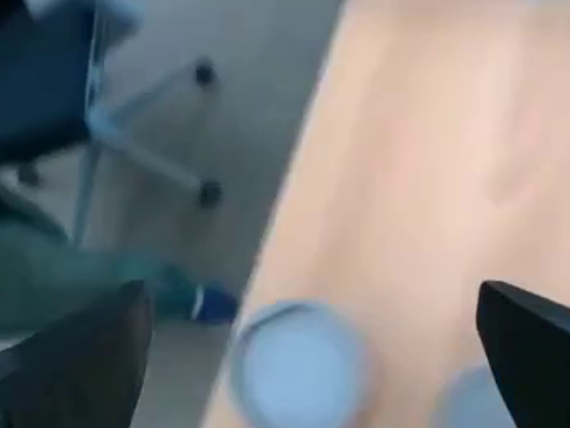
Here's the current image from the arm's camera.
Query: Find out if pixel x=542, y=78 is farther than 0.2 metres from the camera
Return a boolean.
Result: True
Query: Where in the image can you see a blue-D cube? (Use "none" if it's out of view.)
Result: none
Query: How far is pixel x=192, y=81 from me, looking through this camera (metres)? A rough figure will do.
Result: 1.50 metres.
Query: Give a pixel on the blue chair, and its distance along the optical axis in metres. (Use "none" if it's out of view.)
Result: x=63, y=73, 1.02 metres
